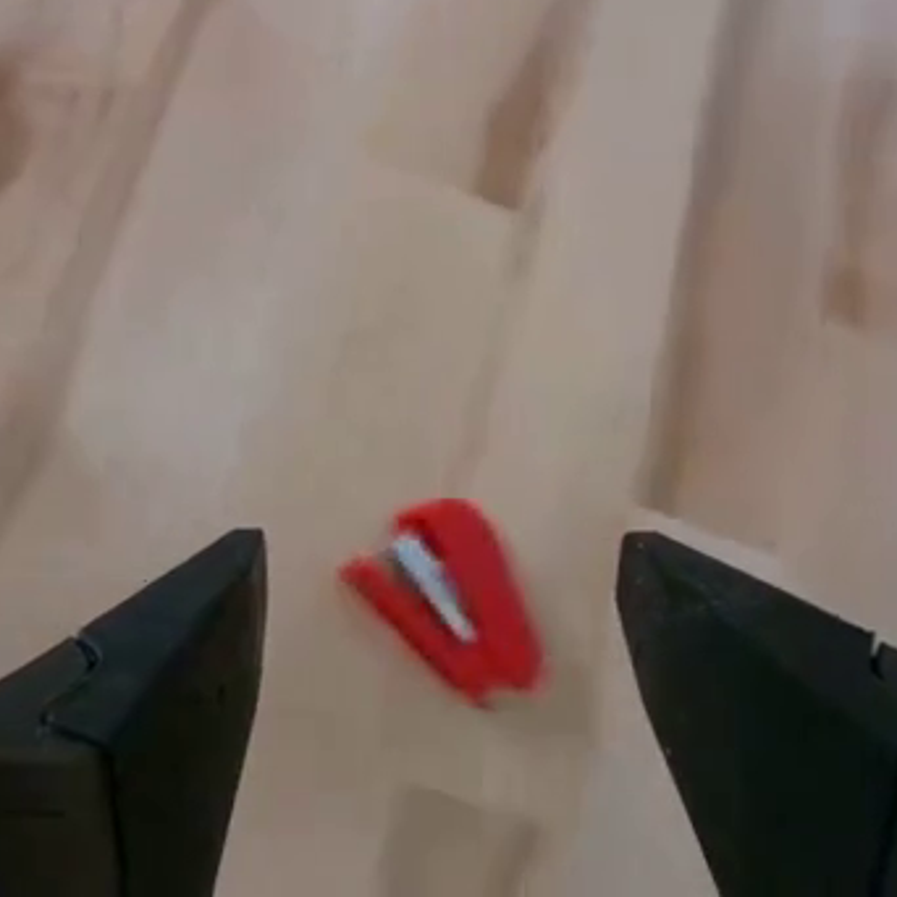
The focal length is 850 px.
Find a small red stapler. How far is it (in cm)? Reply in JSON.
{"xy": [441, 596], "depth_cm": 16.3}
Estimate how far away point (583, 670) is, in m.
0.182
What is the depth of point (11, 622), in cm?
14.7
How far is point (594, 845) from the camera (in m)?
0.174
